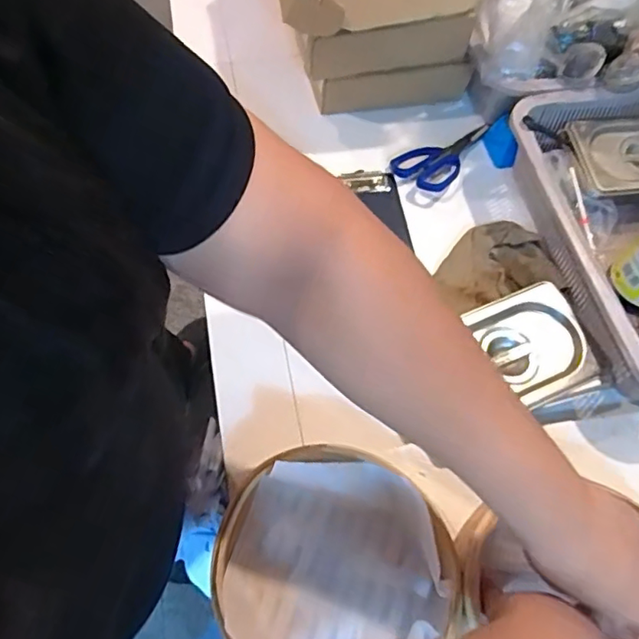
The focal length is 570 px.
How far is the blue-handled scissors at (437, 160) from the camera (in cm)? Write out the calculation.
Opposite edges: (389, 164), (488, 130)
Real size across the line of sight ≈ 13.9 cm
Apparent size = √((488 - 389)² + (164 - 130)²) = 105 px
Depth = focal length × real size / apparent size = 570 × 13.9 / 105 = 75.5 cm
